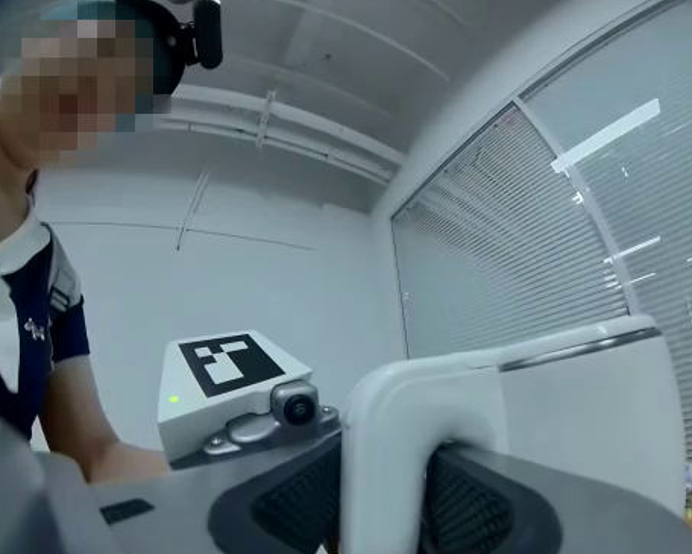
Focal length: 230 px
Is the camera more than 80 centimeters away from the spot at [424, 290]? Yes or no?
yes
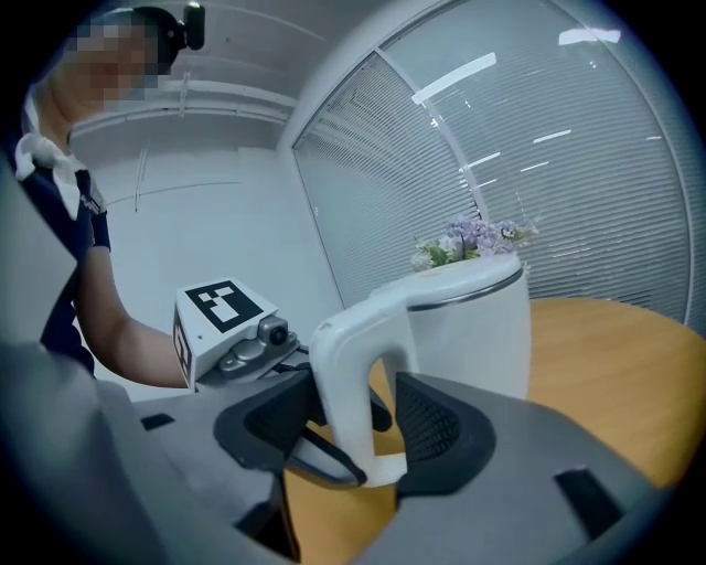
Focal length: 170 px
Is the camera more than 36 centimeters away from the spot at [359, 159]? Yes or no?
yes
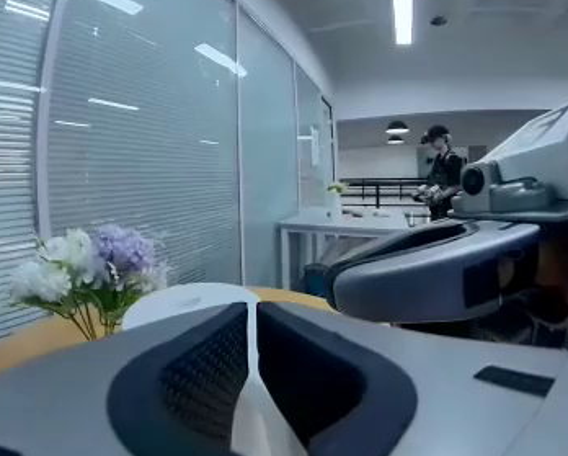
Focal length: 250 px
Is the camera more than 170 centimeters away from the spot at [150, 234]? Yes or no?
no
